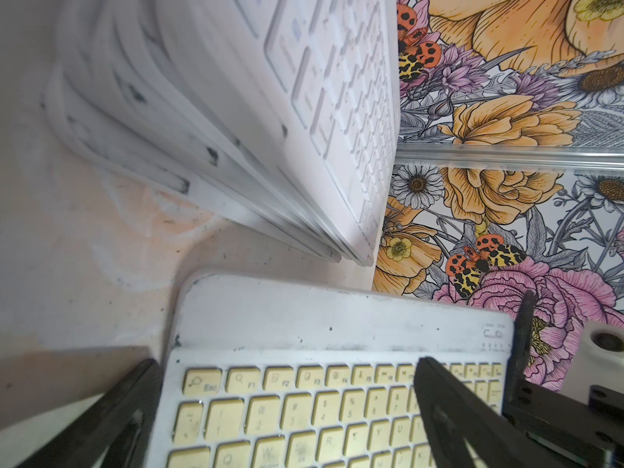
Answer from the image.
* **the flat rectangular white-framed yellow-keyed keypad at 290,404 vs pixel 403,447 closest:** The flat rectangular white-framed yellow-keyed keypad at 290,404.
* **pixel 542,198 depth (from camera):** 62.2cm.
* **pixel 436,166-pixel 536,107 closer to camera:** Pixel 536,107.
* **viewer distance to pixel 122,403:** 7.1cm.
* **more remote of pixel 240,235 and pixel 261,158:** Pixel 240,235.
* **Euclidean distance pixel 536,107 to pixel 261,158:** 63.3cm.
